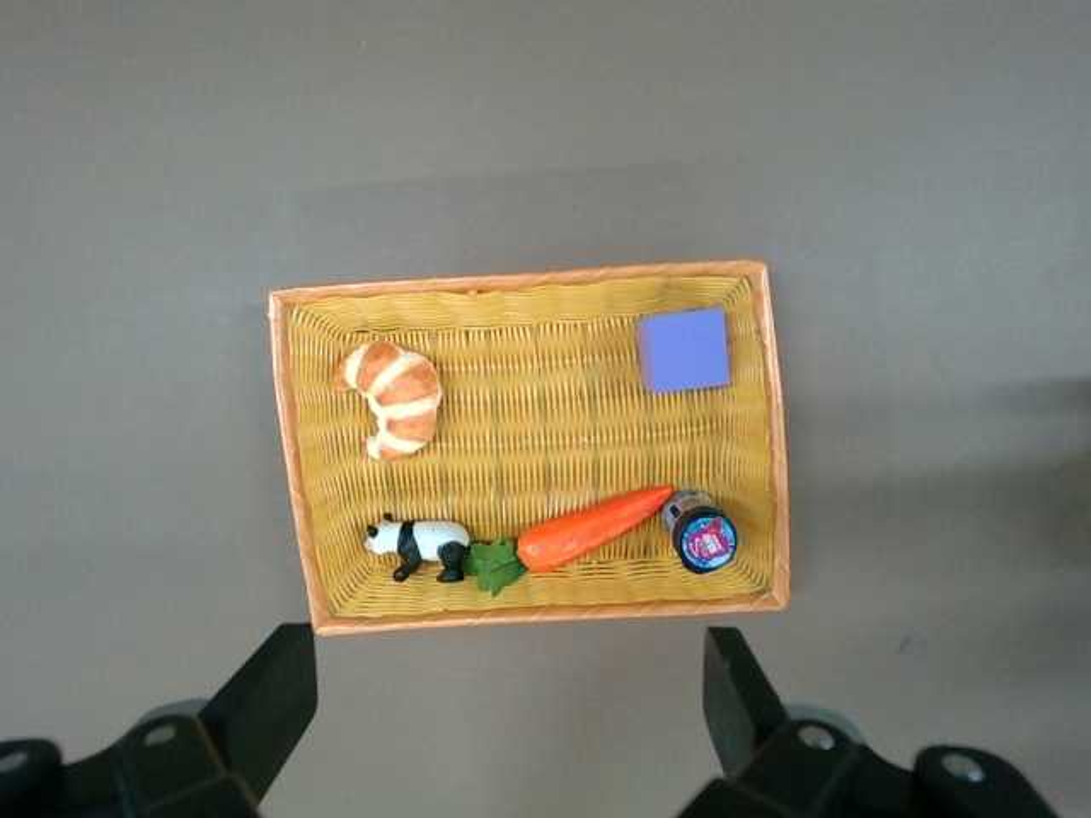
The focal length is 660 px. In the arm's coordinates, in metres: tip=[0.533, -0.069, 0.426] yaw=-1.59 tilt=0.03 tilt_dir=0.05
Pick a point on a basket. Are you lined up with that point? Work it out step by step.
Basket: pixel (551, 426)
Spot straight below the gripper: (541, 457)
Offset right in the image ≈ 0.009 m
Offset up in the image ≈ 0.027 m
Image right, in the arm's axes = (cos(yaw), sin(yaw)) = (cos(-1.59), sin(-1.59)) = (-0.019, -1.000)
Image up, in the arm's axes = (-sin(yaw), cos(yaw)) = (1.000, -0.019)
Move = offset right × image right + offset up × image up = 0.009 × (-0.019, -1.000) + 0.027 × (1.000, -0.019) = (0.027, -0.010) m
New position = tip + move = (0.533, -0.069) + (0.027, -0.010) = (0.560, -0.079) m
Length of the move = √(0.027² + (-0.010)²) = 0.029 m
Lined up (within 0.02 m)? 0.029 ≥ 0.02, so no
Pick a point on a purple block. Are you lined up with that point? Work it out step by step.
Purple block: pixel (684, 345)
Spot straight below the gripper: (541, 457)
Offset right in the image ≈ 0.114 m
Offset up in the image ≈ 0.095 m
Image right, in the arm's axes = (cos(yaw), sin(yaw)) = (cos(-1.59), sin(-1.59)) = (-0.019, -1.000)
Image up, in the arm's axes = (-sin(yaw), cos(yaw)) = (1.000, -0.019)
Move = offset right × image right + offset up × image up = 0.114 × (-0.019, -1.000) + 0.095 × (1.000, -0.019) = (0.093, -0.116) m
New position = tip + move = (0.533, -0.069) + (0.093, -0.116) = (0.626, -0.185) m
Length of the move = √(0.093² + (-0.116)²) = 0.149 m
Lined up (within 0.02 m)? 0.149 ≥ 0.02, so no
